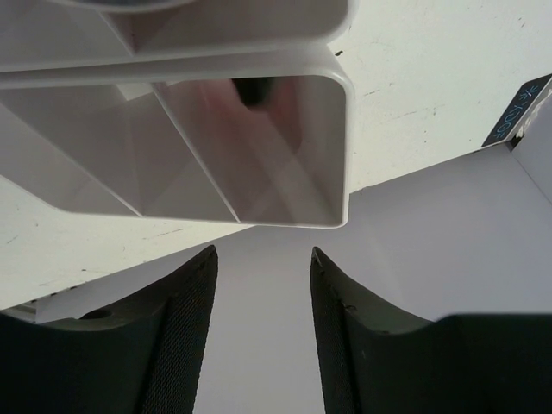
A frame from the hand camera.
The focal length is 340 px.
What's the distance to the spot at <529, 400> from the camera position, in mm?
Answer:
29 mm.
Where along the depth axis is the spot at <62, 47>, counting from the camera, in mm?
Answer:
87 mm.
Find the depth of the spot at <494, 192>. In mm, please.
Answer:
474 mm.
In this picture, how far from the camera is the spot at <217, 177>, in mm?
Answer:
141 mm.
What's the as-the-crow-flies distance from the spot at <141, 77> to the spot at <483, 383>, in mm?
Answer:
90 mm.
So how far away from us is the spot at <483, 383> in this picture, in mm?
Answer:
31 mm.
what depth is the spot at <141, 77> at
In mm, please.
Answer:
84 mm.
